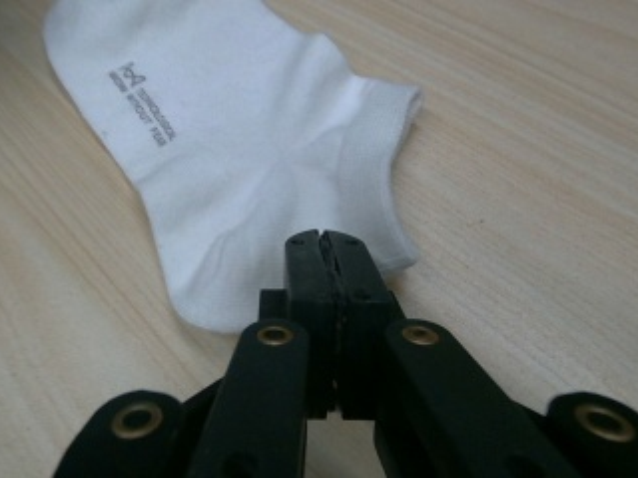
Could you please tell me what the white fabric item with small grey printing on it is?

A white ankle sock

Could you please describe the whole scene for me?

A white ankle sock with small grey printing lies on a light wood-grain surface. In the foreground, a black gripper with brass-coloured fittings at its joints reaches towards the sock, its fingertips together.

Which is the more faraway one, the point at [461, 164] or the point at [479, 36]?

point at [479, 36]

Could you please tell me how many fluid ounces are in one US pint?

16 US fluid ounces

Given 20 centimetres, is the white ankle sock seen at [230, 128] nearer the camera than that? True or false?

True.

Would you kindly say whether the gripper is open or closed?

The gripper is closed, with its two fingertips together.

How far apart, point to point, are the white ankle sock seen at [230, 128] and the point at [461, 164]? (in centimetres) Number only.

7.1

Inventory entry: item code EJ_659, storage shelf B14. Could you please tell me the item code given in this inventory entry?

EJ_659

